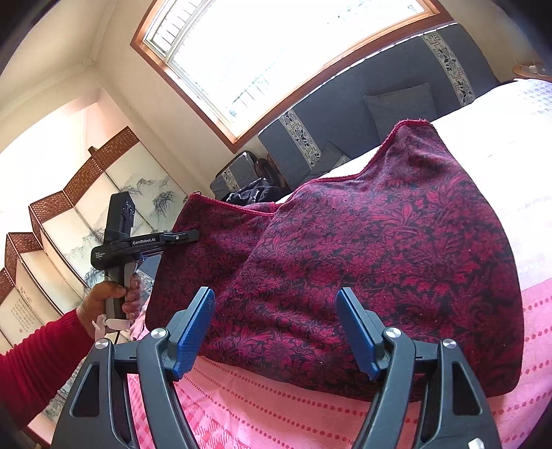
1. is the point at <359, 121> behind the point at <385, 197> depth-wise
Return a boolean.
true
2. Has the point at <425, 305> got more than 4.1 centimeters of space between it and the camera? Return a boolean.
true
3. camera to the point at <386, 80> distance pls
73.1 centimeters
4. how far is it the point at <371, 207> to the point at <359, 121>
101.8 centimeters
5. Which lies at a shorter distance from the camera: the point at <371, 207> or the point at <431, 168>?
the point at <431, 168>
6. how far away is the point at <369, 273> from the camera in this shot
13.3 centimeters
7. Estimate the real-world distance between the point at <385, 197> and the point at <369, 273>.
8.3 centimeters
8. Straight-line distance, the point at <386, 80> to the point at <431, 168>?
101.5 centimeters
